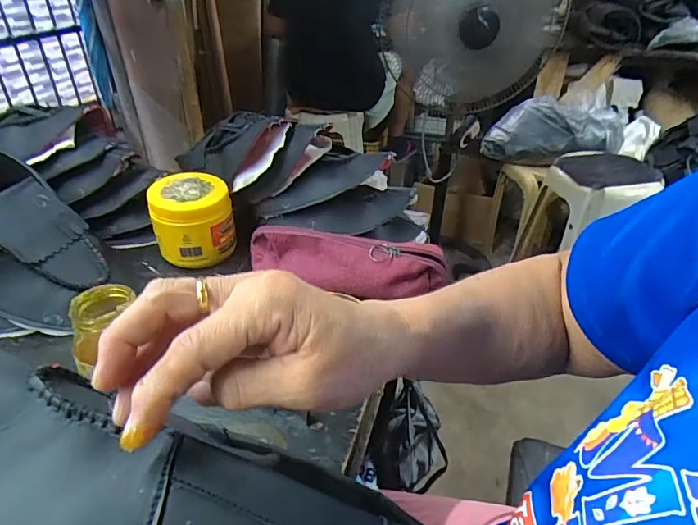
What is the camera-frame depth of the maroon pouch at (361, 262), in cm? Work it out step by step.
Opposite edges: (250, 253), (450, 278)
Physical size across the line of sight ≈ 22.9 cm
Size in the image = √((450 − 250)² + (278 − 253)²) = 202 px
Focal length ≈ 460 px
Distance from the camera = focal length × physical size / size in the image = 460 × 22.9 / 202 = 52.1 cm
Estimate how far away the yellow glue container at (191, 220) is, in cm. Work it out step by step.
Opposite edges: (191, 172), (191, 269)
Physical size across the line of sight ≈ 12.2 cm
Size in the image = 269 − 172 = 97 px
Distance from the camera = focal length × physical size / size in the image = 460 × 12.2 / 97 = 57.9 cm
